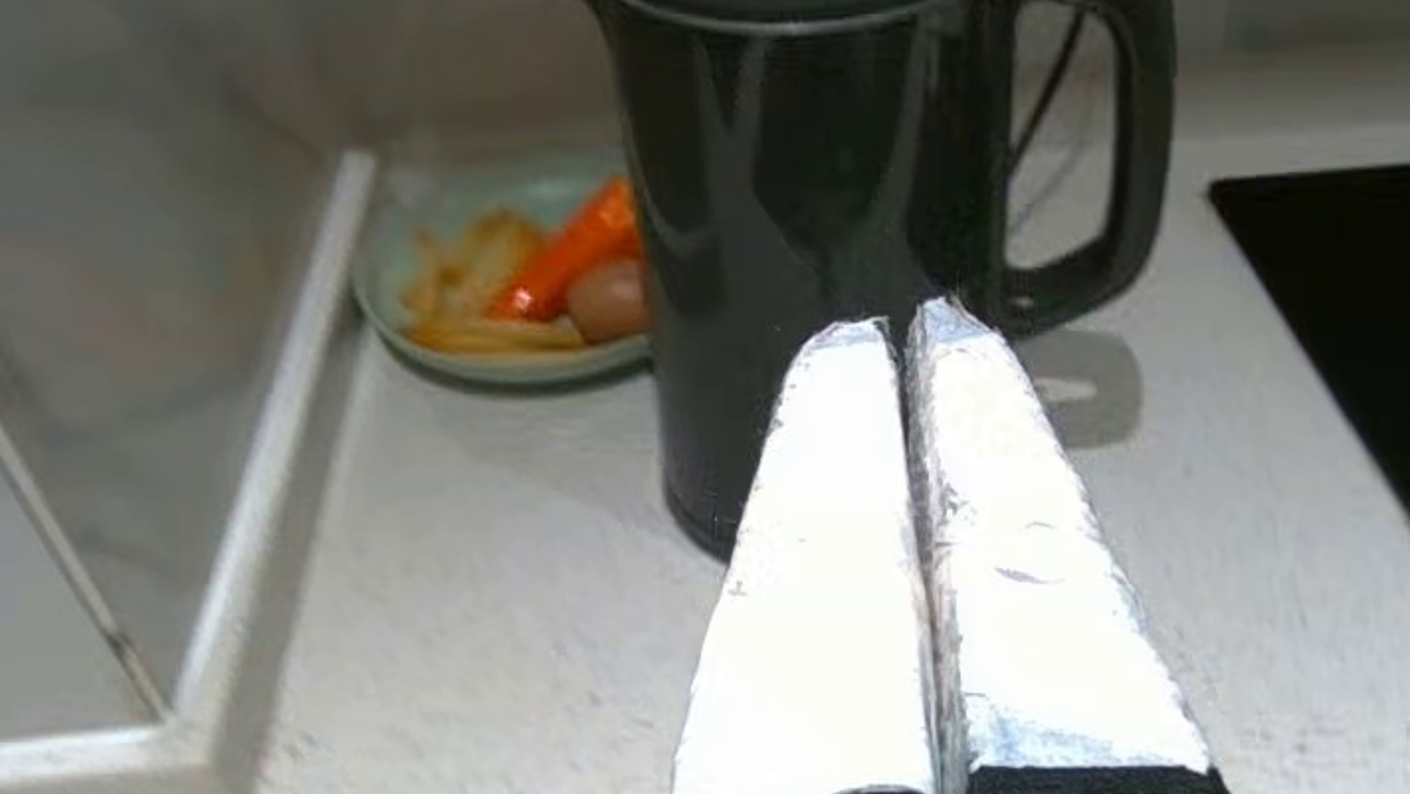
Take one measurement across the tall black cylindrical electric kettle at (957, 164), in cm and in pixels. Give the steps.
Physical span ≈ 18.3 cm
Opposite edges: (642, 226), (1171, 123)
Span in the image = √((1171 − 642)² + (226 − 123)²) = 539 px
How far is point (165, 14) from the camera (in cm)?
48.9
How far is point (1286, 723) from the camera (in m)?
0.46
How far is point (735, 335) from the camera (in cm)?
45.2
